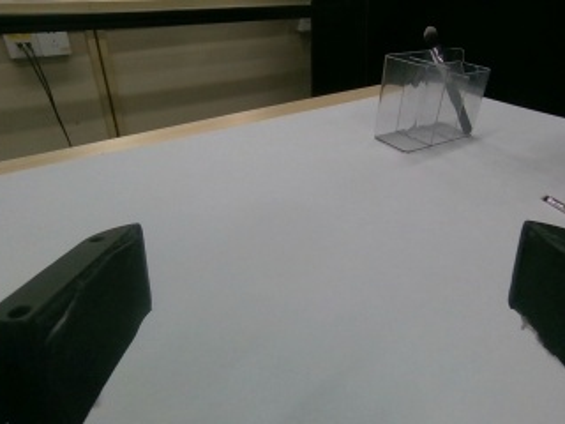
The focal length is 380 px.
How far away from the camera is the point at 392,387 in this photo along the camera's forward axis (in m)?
0.20

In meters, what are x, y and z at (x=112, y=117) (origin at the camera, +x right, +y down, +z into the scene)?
(-0.651, -0.361, 1.467)

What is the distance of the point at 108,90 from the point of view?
1.42m

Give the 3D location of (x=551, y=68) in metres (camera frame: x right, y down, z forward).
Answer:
(0.659, -0.353, 0.914)

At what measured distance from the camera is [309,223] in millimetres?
322

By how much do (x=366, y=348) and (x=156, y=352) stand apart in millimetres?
118

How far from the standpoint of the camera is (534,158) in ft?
1.45

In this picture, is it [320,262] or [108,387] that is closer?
[108,387]

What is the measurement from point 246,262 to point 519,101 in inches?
40.68

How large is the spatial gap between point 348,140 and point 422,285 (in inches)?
10.10

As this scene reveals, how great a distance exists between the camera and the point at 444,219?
1.082ft

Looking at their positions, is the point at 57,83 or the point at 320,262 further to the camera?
the point at 57,83

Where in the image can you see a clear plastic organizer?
[431,99]

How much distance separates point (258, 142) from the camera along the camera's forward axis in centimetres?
46.7

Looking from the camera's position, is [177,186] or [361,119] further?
[361,119]

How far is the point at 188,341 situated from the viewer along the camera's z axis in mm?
219

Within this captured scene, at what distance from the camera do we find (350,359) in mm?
211

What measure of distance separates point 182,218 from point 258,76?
62.84 inches
